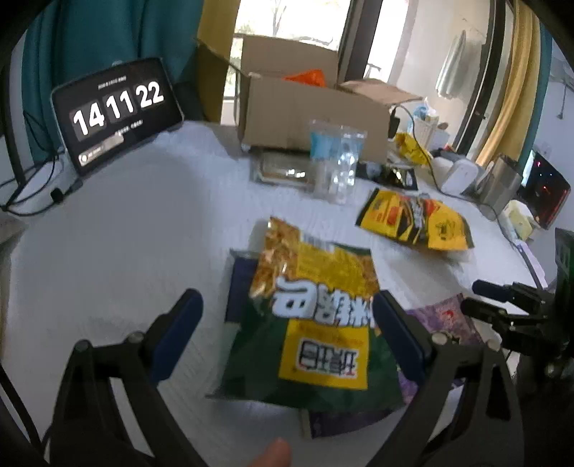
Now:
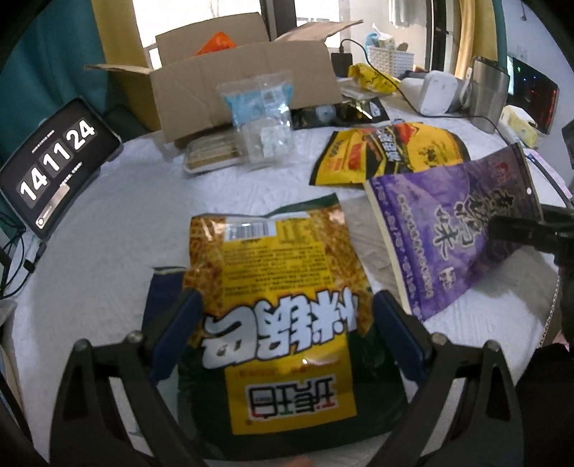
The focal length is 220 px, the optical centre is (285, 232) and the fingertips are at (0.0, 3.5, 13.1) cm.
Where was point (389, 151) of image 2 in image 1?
[417, 219]
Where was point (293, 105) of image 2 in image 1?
[359, 159]
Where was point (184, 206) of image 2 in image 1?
[255, 205]
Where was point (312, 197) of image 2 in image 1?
[357, 236]
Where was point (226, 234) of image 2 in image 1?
[301, 237]
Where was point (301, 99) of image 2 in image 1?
[364, 155]
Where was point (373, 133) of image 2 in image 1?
[409, 202]
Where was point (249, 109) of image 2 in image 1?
[327, 149]
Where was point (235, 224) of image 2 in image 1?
[307, 235]
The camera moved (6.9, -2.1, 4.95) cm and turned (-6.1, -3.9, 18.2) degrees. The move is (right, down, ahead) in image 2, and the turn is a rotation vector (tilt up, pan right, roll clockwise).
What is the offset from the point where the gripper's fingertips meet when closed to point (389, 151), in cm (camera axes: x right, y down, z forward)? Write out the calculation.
Match in image 1: (417, 219)
Lens distortion: too large to triangulate
Depth ~ 17.8 cm
Right of the camera ~ 9.7 cm
Down from the camera ~ -7.5 cm
From the fingertips = (right, down, depth) - fingertips = (9.7, -7.5, 17.8) - (0.0, 3.5, 13.1) = (9.7, -11.0, 4.7) cm
Between the fingers? no
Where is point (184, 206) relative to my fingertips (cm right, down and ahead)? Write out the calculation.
Match in image 1: (255, 205)
Lens distortion: too large to triangulate
Depth ~ 19.8 cm
Right of the camera ~ -9.8 cm
Down from the camera ~ -2.6 cm
From the fingertips = (right, down, depth) - fingertips = (-9.8, -2.6, 19.8) - (0.0, 3.5, 13.1) = (-9.8, -6.1, 6.7) cm
Between the fingers? no
